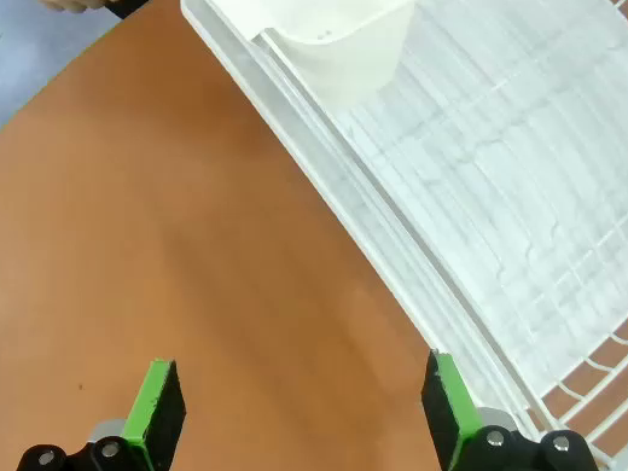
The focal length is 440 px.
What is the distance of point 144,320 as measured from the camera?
30.4 centimetres

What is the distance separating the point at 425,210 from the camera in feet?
0.976

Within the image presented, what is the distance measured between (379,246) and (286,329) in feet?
0.278

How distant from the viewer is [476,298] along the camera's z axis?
0.286 m

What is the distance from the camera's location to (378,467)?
0.908ft

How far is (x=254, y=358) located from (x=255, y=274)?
58mm

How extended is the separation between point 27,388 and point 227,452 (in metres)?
0.188

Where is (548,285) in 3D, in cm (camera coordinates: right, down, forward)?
(16.9, 3.5, 28.3)

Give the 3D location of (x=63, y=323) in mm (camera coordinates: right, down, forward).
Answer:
(-202, 70, 309)

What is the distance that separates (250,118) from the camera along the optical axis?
1.046 feet

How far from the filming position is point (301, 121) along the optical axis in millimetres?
308

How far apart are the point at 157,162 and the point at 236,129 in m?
0.066

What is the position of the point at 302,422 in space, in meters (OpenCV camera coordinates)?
(-0.007, 0.130, 0.286)

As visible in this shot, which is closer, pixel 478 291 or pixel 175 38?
pixel 478 291

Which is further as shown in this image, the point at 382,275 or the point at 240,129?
the point at 240,129

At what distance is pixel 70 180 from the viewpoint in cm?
32.5

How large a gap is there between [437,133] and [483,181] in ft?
0.157

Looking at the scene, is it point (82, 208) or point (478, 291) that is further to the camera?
point (82, 208)

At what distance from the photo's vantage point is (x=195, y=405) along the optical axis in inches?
11.55

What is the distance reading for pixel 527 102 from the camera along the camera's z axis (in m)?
0.302

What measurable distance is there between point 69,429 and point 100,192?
0.651 feet
